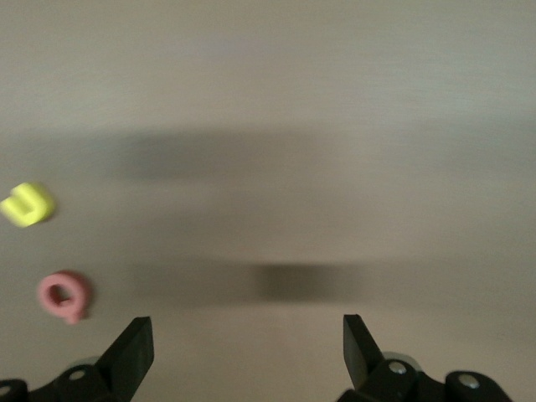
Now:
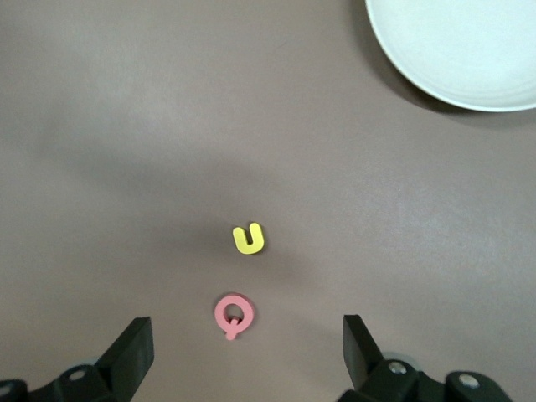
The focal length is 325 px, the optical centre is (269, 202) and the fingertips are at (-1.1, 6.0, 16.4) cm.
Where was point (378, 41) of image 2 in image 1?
out of view
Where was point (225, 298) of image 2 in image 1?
[42, 283]
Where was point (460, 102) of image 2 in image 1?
out of view
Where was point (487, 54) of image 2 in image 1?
out of view
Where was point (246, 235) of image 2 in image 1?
[19, 203]
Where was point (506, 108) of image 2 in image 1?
out of view
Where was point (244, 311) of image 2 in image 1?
[72, 289]
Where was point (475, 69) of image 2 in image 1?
out of view
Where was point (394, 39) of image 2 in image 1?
out of view
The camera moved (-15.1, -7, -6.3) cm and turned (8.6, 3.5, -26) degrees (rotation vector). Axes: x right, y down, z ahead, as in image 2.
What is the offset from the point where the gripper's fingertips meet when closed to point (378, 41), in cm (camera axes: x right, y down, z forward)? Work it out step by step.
In image 1: out of view, so can't triangulate
Depth by eye ≈ 23.9 cm
Right of the camera ≈ 8.1 cm
Down from the camera ≈ -12.0 cm
Offset = (right, down, depth) − fingertips = (8.1, -12.0, 23.9) − (-1.1, 6.0, 16.4) = (9.2, -18.0, 7.5) cm
Would closing now pinch that exact spot? no
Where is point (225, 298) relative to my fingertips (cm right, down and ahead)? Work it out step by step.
In image 1: (42, 283)
Lens distortion: small
Without the rotation = (42, 283) rotated by (-8.6, -3.5, 26) degrees = (-20, 217)
Disparity in x = -20 − 225 = -245 px
Pixels from centre = -20 − 269 = -289 px
Depth = (focal length × move right − pixels from centre × move ahead) ÷ disparity = (325 × (-15.1) − (-289) × (-6.3)) ÷ (-245) = (-4907.5 − 1820.7) ÷ (-245) = -6728.2 ÷ (-245) = 27.5 cm
Right of the camera = (x − centre x) × depth ÷ focal length = (225 − 269) × 27.5 ÷ 325 = -3.7 cm
Down from the camera = (y − centre y) × depth ÷ focal length = (298 − 202) × 27.5 ÷ 325 = 8.1 cm
Offset = (right, down, depth) − fingertips = (-3.7, 8.1, 27.5) − (-1.1, 6.0, 16.4) = (-2.6, 2.1, 11.1) cm
Would closing now pinch that exact spot? no
